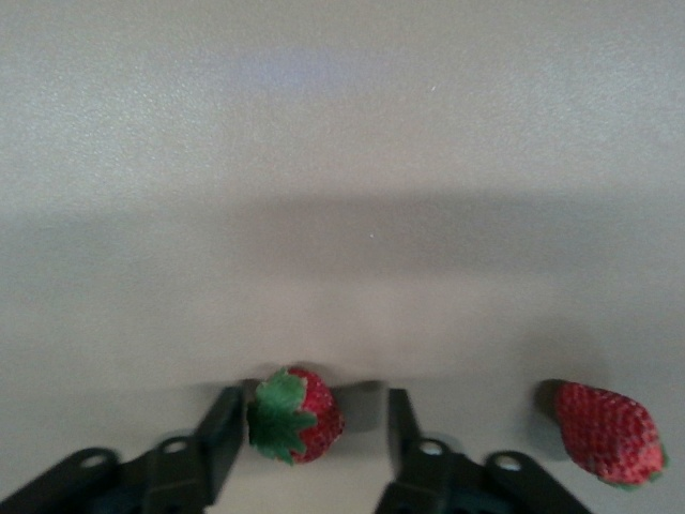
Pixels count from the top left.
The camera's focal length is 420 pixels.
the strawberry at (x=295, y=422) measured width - 3 cm
